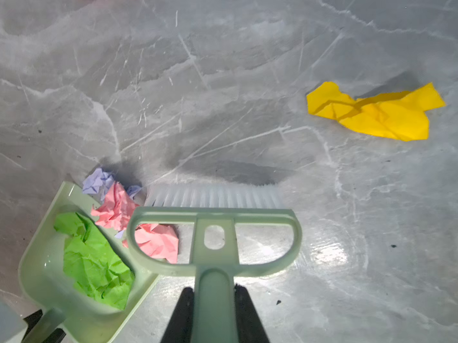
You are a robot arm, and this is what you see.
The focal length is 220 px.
If the yellow paper scrap near (377,113) is towed to the right on screen, is it being pulled toward the pale green plastic dustpan?
no
To set a block down between the yellow paper scrap near (377,113) and the bright green crumpled paper scrap near (95,261) in the image, which side of the yellow paper scrap near (377,113) should it go on, left or right?
left
Pulling a blind down over this picture from the top, which disappears first: the pale green plastic dustpan or the yellow paper scrap near (377,113)?
the yellow paper scrap
For which would a laser rangefinder at the camera measure a longer light flight time: the yellow paper scrap near (377,113) or the pale green plastic dustpan?
the pale green plastic dustpan
If someone denied that the yellow paper scrap near (377,113) is farther from the camera than the pale green plastic dustpan, would they be right or wrong?
right
